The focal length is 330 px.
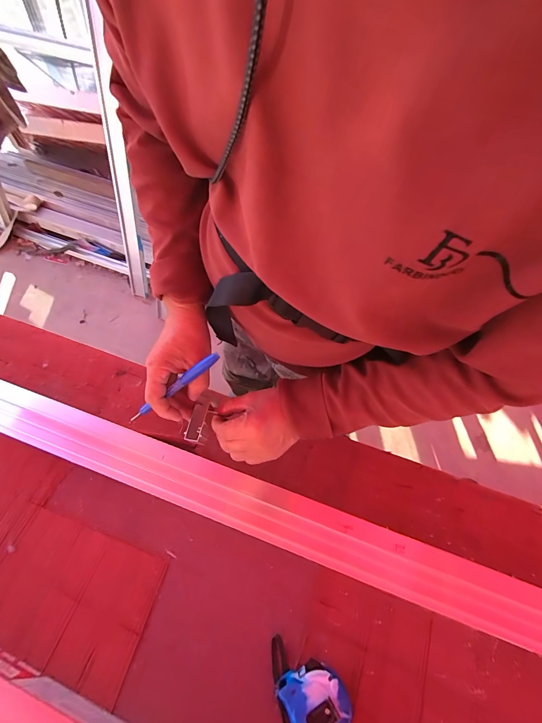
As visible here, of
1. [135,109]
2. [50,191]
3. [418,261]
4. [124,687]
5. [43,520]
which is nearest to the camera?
[418,261]

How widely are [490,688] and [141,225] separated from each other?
1548 millimetres

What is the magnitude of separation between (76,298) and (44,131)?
2.763ft

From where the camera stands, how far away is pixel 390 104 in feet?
0.494

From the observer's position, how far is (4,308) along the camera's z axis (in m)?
1.550

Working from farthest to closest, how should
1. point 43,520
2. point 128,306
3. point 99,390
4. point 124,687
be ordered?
point 128,306, point 99,390, point 43,520, point 124,687

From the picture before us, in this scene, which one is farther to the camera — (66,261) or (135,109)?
(66,261)

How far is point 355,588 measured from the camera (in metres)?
0.435

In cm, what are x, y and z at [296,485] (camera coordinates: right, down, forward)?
(3.9, 18.4, 49.2)

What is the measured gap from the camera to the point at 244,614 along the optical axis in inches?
16.70

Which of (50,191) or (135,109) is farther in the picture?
(50,191)

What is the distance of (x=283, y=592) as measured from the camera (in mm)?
436

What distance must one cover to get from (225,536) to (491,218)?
18.64 inches

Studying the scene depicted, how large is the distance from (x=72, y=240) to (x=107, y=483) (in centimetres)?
158.9

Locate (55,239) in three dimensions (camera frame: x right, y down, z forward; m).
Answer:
(-1.088, -0.616, 1.675)

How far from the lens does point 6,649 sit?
1.303ft

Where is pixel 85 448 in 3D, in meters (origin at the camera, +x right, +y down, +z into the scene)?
(-0.287, 0.134, 0.511)

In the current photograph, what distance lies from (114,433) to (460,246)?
0.522 metres

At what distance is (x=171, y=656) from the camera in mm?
404

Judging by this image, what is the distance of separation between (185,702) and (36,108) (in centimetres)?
263.9

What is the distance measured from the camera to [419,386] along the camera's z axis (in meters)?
0.327

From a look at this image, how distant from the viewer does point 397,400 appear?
1.121 feet

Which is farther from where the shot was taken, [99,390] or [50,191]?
[50,191]
